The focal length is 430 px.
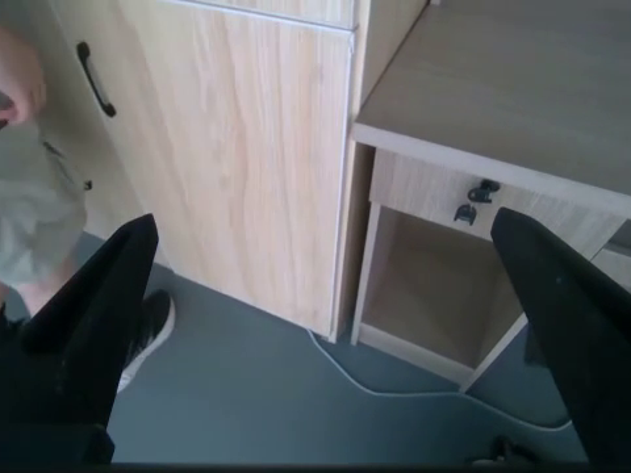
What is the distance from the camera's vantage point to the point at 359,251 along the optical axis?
2.719ft

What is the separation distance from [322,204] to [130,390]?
0.73 m

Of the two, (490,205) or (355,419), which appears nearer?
(490,205)

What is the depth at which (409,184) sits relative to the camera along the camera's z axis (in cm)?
58.0

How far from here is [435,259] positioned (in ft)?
3.69

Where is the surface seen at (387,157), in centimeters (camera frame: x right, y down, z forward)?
(9.0, -10.2, 55.9)

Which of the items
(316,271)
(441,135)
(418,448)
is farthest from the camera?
(418,448)

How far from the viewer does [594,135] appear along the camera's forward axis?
520 millimetres

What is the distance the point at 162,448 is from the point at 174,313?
351 mm

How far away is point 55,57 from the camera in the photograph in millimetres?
669

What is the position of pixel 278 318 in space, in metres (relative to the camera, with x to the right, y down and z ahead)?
(-0.105, 0.226, 1.167)

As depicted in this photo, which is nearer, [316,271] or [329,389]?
[316,271]

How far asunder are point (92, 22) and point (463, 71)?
0.52m

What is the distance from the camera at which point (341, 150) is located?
0.57 meters

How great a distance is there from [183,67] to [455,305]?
799mm

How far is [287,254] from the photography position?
822 millimetres

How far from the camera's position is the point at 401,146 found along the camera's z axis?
1.725 feet

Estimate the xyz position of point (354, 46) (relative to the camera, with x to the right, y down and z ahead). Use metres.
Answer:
(0.040, -0.202, 0.461)

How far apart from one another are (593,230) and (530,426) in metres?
0.68

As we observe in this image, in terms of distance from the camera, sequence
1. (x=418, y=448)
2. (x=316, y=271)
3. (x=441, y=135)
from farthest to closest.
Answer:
(x=418, y=448) > (x=316, y=271) > (x=441, y=135)

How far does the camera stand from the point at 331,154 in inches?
22.94

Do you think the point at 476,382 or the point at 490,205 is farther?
the point at 476,382

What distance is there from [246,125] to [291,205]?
15.7 cm
